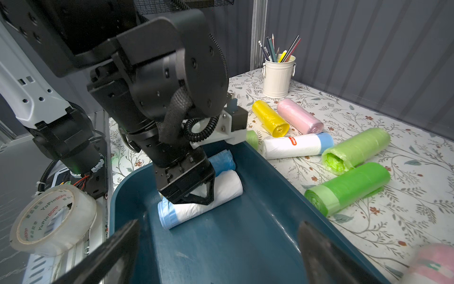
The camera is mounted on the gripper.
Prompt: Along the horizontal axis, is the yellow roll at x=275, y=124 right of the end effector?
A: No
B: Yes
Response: B: Yes

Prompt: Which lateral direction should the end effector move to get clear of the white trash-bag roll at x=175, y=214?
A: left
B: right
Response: B: right

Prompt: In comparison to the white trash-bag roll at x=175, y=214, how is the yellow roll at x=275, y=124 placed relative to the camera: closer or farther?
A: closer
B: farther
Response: B: farther

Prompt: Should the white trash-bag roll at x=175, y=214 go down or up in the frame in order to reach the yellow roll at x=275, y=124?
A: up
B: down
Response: A: up

